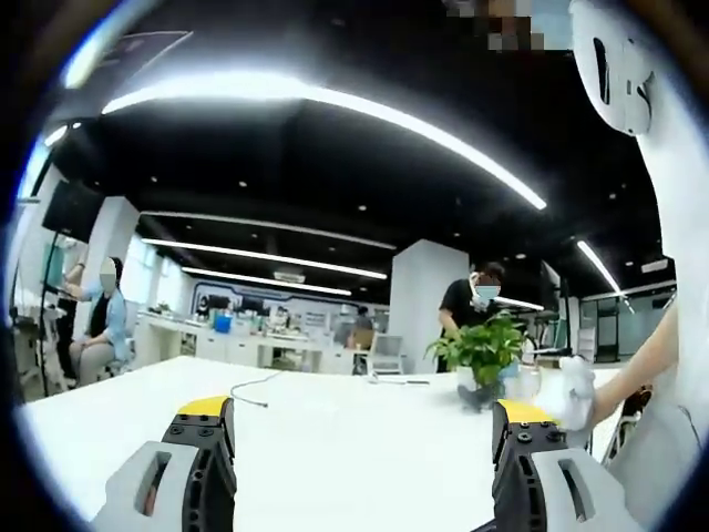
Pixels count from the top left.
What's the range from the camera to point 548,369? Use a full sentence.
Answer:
From where the picture was taken, point 548,369 is about 121.1 cm away.
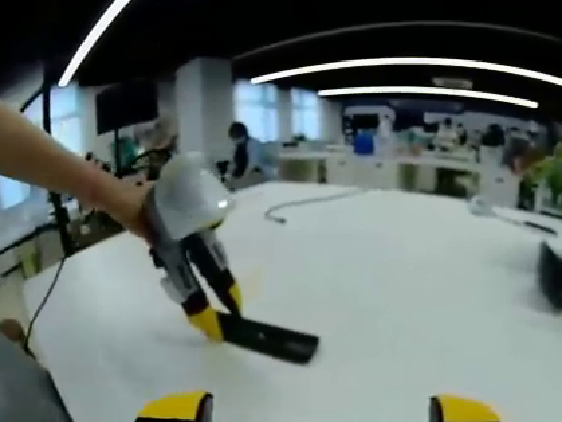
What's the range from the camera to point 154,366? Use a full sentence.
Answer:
From where the picture was taken, point 154,366 is about 26.6 cm away.
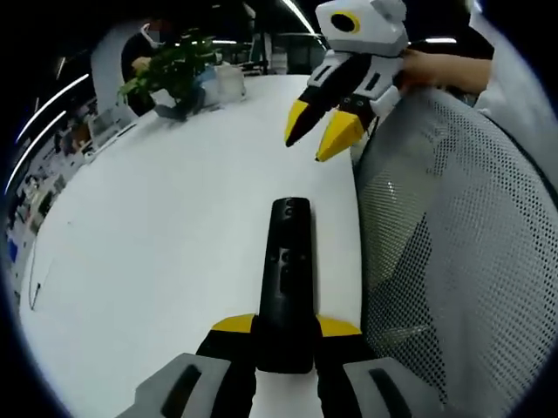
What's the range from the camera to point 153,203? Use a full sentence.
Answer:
From where the picture was taken, point 153,203 is about 20.4 cm away.
